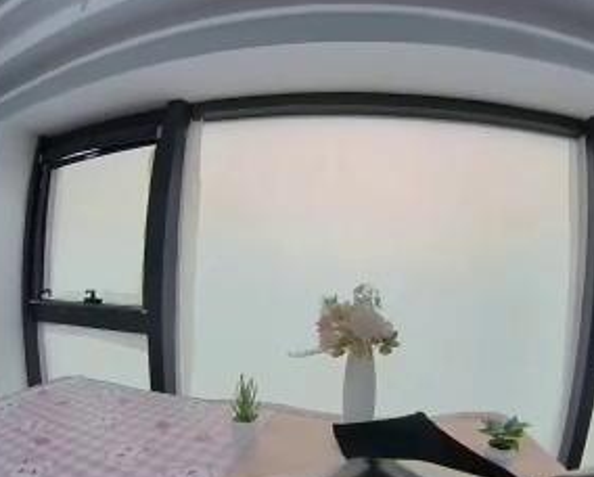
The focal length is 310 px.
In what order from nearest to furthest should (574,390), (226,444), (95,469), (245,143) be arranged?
(95,469) < (226,444) < (574,390) < (245,143)

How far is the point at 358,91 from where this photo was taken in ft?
3.81

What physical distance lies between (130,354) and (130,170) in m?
0.81

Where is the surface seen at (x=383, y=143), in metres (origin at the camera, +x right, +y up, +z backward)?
(0.317, 0.372, -1.180)

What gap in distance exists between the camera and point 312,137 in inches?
49.60

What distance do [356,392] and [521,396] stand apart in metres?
0.81

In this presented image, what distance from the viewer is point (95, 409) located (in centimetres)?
71.7

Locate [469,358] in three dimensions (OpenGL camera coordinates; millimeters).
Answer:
(624, -431, -979)

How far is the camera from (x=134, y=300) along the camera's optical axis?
4.530 feet

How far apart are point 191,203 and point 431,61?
1039 millimetres

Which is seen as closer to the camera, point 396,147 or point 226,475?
point 226,475

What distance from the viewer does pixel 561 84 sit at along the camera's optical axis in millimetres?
799

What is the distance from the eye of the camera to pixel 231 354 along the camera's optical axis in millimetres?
1233

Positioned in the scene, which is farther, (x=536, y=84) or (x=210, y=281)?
(x=210, y=281)

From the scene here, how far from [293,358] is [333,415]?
0.45m

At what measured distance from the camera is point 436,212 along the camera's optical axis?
3.584 ft

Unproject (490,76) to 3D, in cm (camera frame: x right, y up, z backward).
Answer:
(59.5, 56.4, -88.8)

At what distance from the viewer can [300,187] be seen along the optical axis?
1.24 meters

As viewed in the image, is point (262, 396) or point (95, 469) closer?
point (95, 469)

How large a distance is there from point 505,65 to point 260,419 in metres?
1.24

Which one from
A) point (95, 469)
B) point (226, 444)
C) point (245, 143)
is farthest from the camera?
point (245, 143)

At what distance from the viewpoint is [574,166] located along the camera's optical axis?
96.6cm

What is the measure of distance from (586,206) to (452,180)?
0.55m
